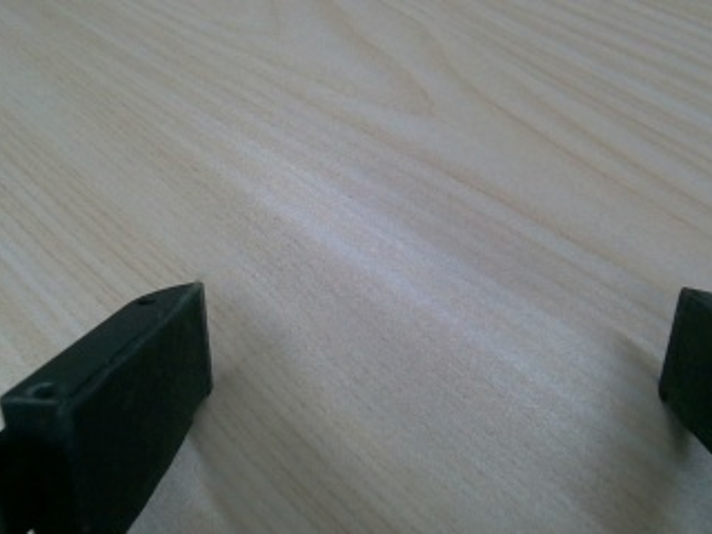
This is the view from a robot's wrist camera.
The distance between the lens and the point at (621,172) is 118 mm.
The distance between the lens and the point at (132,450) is 63 mm.
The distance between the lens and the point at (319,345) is 103 mm.
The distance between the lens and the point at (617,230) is 111 mm.
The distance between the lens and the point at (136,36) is 153 mm.
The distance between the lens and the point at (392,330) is 104 mm.
